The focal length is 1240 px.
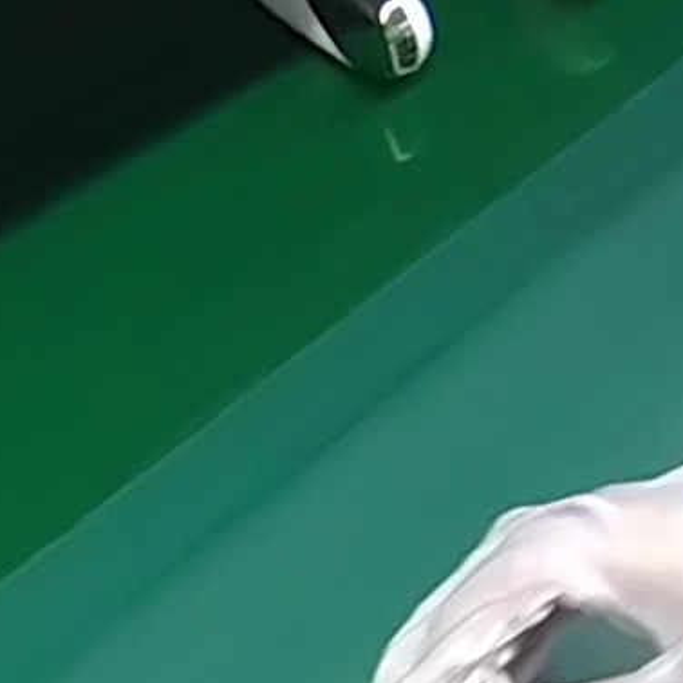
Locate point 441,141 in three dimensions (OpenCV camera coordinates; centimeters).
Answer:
(5.6, -11.2, 68.4)

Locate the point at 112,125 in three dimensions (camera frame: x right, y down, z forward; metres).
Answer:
(-0.220, -0.212, 1.226)

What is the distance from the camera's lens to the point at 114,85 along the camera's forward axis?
120.6 cm

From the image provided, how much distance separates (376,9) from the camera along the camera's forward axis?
0.560 m

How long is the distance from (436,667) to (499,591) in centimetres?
2.5

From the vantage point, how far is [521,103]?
26.87 inches

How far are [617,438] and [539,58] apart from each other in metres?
0.226

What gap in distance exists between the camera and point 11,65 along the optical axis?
1197mm

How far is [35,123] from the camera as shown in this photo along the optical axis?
122.5 centimetres

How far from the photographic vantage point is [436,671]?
0.315 metres

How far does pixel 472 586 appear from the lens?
31.3 centimetres

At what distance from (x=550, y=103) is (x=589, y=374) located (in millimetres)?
159

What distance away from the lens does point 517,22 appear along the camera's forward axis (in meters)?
0.669

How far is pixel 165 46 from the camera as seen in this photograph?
116.2 centimetres

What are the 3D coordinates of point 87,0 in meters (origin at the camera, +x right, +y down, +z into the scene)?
(-0.238, -0.322, 1.179)
